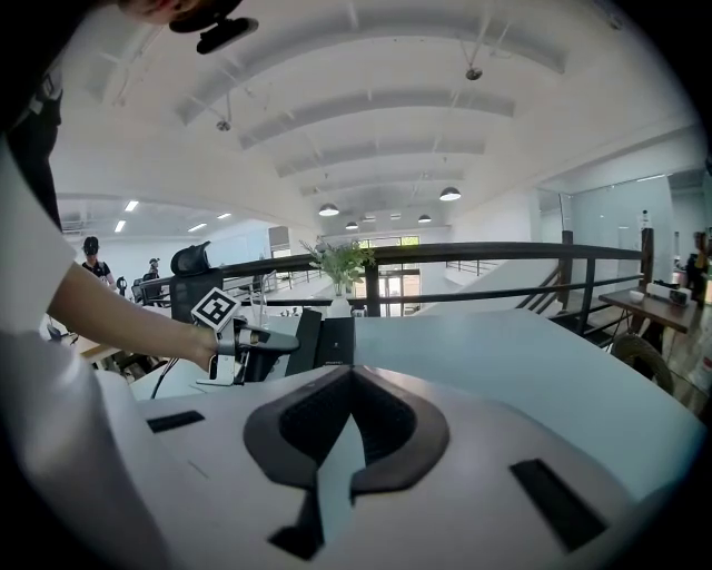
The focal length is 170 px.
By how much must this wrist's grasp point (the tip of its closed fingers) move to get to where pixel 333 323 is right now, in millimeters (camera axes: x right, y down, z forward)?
(-47, 42, 267)

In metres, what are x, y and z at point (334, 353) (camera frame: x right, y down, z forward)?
(-0.044, 0.141, 0.313)

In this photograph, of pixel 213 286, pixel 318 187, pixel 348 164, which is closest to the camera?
pixel 213 286

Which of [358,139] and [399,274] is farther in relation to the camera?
[399,274]

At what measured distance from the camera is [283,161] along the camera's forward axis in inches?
147.12

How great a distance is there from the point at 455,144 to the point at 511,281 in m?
3.622

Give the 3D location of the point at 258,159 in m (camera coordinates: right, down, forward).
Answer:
(-2.518, -3.131, 3.374)

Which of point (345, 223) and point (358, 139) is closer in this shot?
point (358, 139)

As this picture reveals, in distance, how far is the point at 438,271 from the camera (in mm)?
6561

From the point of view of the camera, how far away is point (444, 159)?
12.120 ft

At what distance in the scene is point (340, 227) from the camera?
7077 mm

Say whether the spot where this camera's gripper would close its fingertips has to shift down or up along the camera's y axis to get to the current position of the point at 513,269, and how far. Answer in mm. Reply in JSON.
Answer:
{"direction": "up", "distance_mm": 218}

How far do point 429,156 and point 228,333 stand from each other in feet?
17.347

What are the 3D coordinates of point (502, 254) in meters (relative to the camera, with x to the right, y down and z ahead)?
(0.648, -0.123, 0.606)

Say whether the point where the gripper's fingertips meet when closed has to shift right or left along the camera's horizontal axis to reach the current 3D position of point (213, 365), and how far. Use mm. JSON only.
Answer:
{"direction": "left", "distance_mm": 223}

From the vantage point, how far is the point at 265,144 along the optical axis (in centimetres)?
291.3

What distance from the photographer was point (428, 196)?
5.656 m

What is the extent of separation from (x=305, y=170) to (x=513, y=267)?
5283 millimetres

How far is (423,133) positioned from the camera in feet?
9.560

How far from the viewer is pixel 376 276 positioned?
2.387ft

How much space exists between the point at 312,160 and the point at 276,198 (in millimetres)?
1541

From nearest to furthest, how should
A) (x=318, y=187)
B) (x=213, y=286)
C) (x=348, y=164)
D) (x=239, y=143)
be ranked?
(x=213, y=286), (x=239, y=143), (x=348, y=164), (x=318, y=187)

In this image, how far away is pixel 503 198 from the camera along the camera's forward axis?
304.3 centimetres

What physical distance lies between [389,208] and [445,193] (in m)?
2.979

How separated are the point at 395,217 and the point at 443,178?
2.393 metres

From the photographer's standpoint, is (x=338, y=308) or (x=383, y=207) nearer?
(x=338, y=308)

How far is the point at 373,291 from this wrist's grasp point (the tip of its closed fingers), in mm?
639
